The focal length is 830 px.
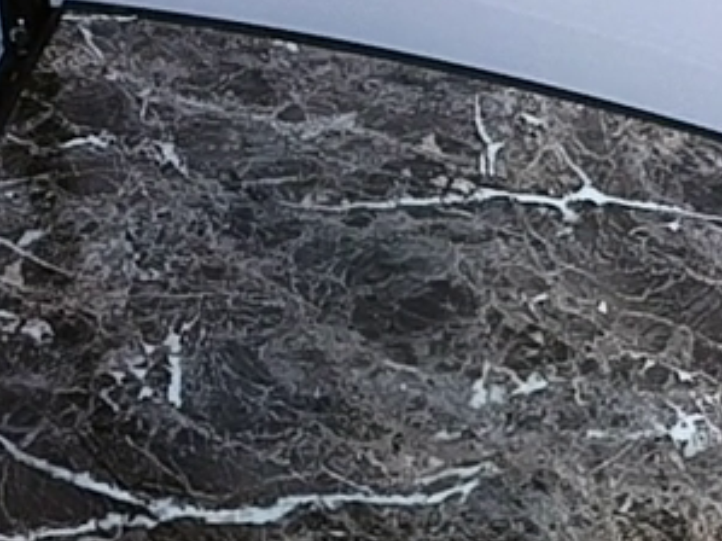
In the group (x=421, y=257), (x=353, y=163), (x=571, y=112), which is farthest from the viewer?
(x=571, y=112)

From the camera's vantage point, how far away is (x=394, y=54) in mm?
562

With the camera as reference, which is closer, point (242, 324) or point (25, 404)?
point (25, 404)

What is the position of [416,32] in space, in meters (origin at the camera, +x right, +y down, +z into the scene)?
(0.035, -0.163, 0.551)

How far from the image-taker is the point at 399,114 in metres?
0.51

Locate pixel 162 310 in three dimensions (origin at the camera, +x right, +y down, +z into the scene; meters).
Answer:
(-0.097, 0.018, 0.400)

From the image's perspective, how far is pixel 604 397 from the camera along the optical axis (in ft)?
1.37

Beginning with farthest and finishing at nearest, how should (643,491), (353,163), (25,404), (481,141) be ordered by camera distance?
(481,141), (353,163), (643,491), (25,404)

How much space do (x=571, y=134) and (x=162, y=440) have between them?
329 millimetres

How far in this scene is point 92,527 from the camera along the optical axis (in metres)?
0.33

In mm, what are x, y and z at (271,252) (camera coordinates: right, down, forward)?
(-46, -10, 431)

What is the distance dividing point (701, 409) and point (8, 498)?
1.163 ft

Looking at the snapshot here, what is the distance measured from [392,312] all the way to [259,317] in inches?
2.67

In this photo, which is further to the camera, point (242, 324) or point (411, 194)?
point (411, 194)

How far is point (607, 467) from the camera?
0.39m

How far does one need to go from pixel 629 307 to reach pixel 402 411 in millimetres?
154

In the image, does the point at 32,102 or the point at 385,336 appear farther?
the point at 32,102

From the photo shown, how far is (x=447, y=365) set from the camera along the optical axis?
410 millimetres

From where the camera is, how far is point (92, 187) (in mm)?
436

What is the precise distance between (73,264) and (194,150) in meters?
0.10

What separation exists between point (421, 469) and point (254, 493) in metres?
0.08

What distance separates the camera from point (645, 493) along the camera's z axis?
1.267 feet

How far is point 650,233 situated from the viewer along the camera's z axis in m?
0.49
